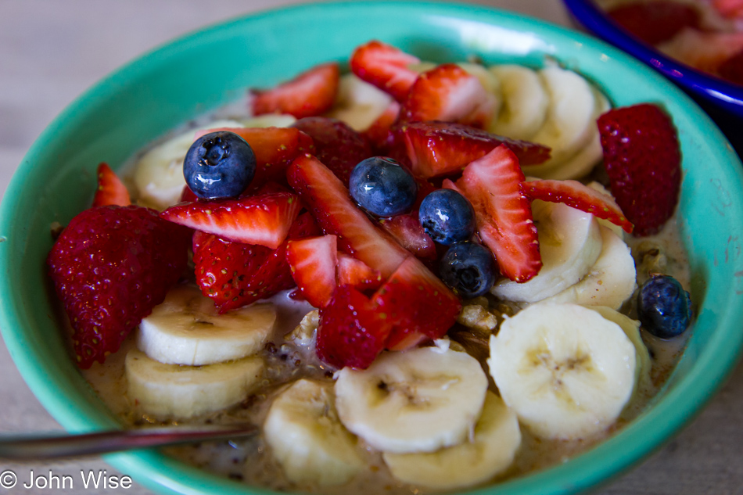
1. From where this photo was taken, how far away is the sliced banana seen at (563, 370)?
Looks like 6.6 in.
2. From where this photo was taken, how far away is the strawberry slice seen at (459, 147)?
Looks like 7.6 in.
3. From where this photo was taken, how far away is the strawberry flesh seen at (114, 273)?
Looks like 6.9 in.
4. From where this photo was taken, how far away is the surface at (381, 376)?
Looks like 6.8 in.
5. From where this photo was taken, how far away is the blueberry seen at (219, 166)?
Looks like 7.0 in.
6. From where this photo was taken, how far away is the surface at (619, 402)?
Looks like 6.4 in.
